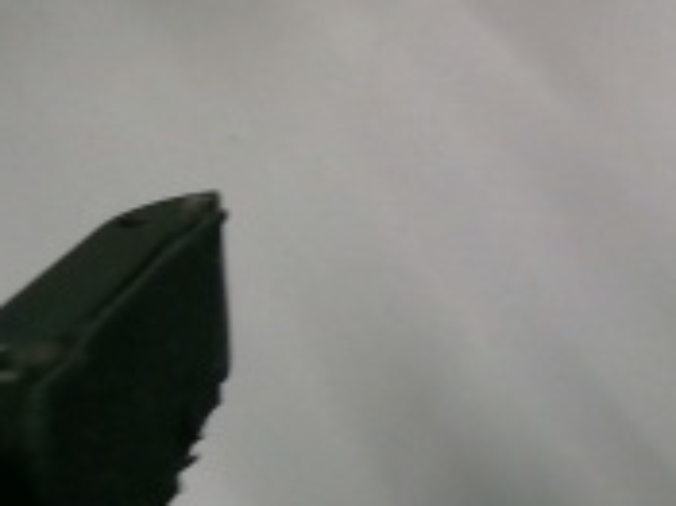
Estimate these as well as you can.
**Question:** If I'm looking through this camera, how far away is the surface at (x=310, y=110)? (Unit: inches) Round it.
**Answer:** 8in

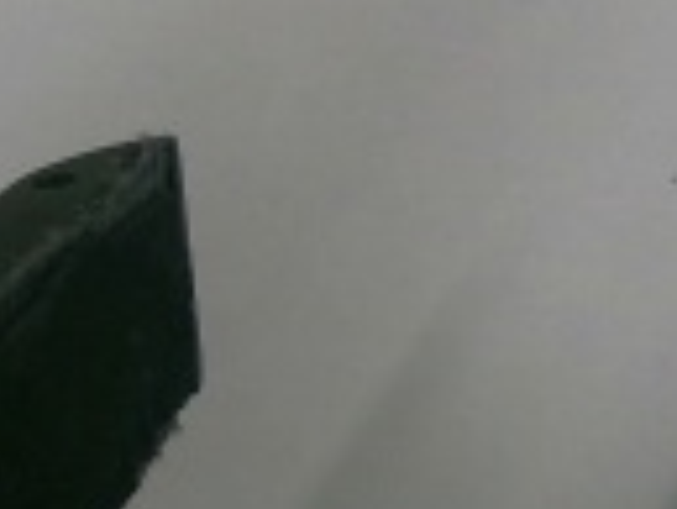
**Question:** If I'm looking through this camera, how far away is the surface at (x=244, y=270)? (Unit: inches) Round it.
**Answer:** 6in

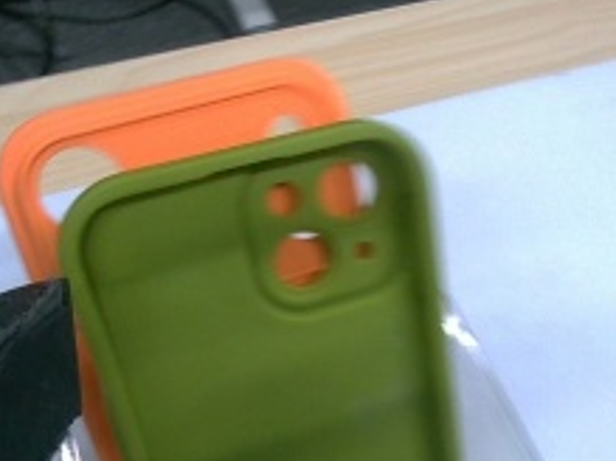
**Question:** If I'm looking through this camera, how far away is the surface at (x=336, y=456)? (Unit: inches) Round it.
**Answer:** 6in

